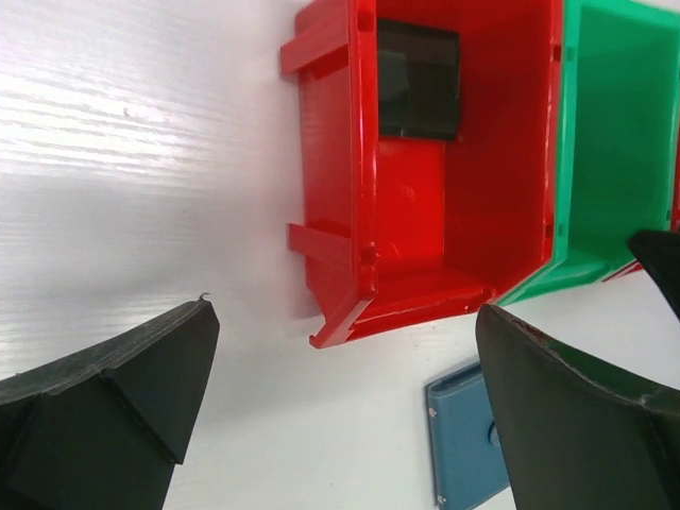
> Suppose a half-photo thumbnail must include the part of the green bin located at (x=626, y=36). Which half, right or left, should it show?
right
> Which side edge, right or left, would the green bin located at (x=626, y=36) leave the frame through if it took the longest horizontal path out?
left
